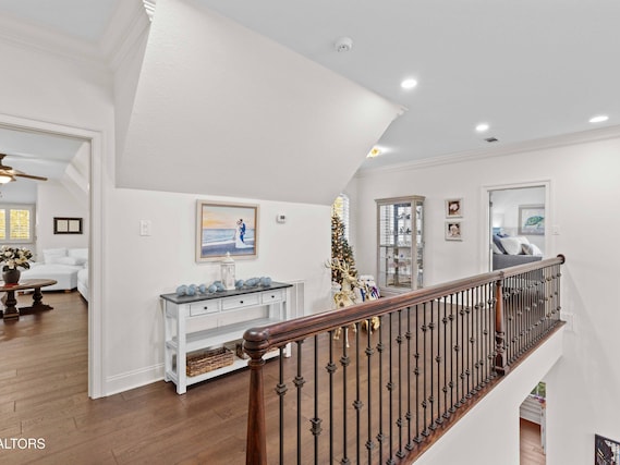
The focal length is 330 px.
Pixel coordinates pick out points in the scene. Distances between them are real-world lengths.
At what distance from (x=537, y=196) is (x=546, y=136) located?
4.47 meters

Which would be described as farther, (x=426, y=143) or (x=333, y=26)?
(x=426, y=143)

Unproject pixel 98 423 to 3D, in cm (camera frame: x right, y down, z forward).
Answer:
(-140, 126, 214)

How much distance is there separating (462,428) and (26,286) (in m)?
6.08

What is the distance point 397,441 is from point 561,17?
2.77 metres

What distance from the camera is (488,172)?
16.6 feet

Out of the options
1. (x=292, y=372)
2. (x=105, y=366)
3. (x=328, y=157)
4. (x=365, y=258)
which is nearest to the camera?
(x=105, y=366)

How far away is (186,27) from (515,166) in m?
4.61

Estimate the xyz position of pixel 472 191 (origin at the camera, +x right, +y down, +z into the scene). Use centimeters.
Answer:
(248, -64, 523)

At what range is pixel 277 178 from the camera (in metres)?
3.48

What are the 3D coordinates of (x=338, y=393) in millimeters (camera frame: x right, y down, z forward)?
(216, 1260, 2621)

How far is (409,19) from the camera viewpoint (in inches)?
81.0

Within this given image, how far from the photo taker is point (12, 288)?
15.6 feet

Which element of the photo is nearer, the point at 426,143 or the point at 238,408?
the point at 238,408

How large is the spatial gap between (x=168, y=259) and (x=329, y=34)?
2175mm

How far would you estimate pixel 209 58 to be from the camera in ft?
7.24

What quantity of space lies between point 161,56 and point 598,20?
8.88ft

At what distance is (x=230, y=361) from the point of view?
2.93 m

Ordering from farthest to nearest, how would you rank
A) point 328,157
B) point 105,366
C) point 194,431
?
point 328,157
point 105,366
point 194,431

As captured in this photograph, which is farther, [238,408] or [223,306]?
[223,306]

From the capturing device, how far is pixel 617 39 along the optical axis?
7.67 ft

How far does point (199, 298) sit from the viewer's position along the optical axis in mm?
2694

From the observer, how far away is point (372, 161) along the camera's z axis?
5938mm
